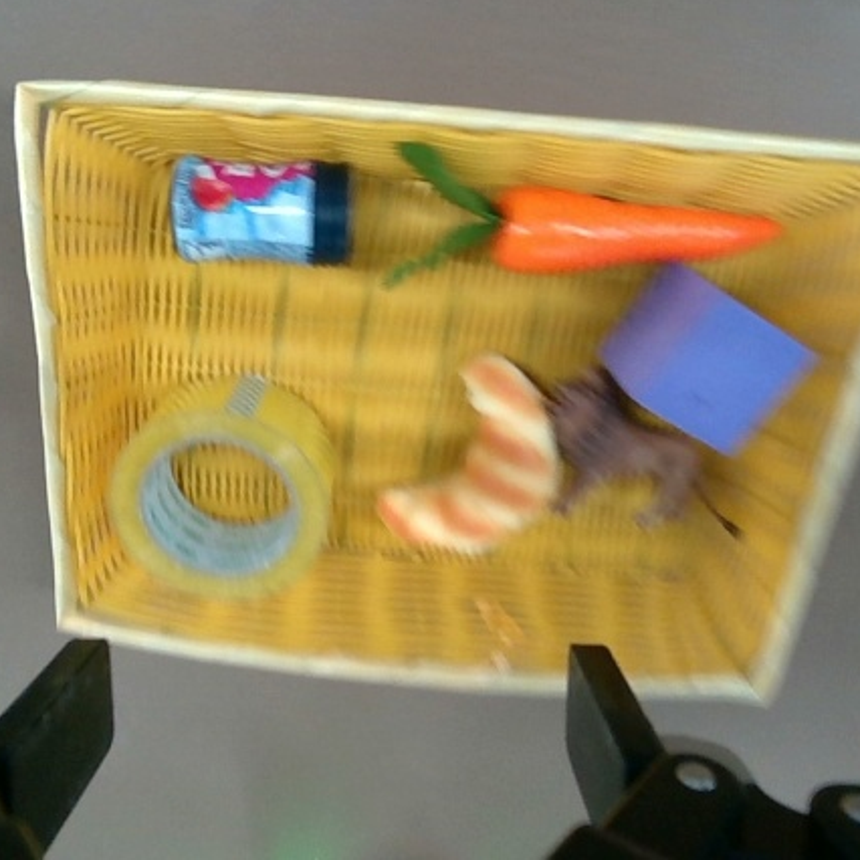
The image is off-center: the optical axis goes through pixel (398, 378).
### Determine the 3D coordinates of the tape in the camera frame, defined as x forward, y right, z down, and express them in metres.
(0.421, -0.108, 0.094)

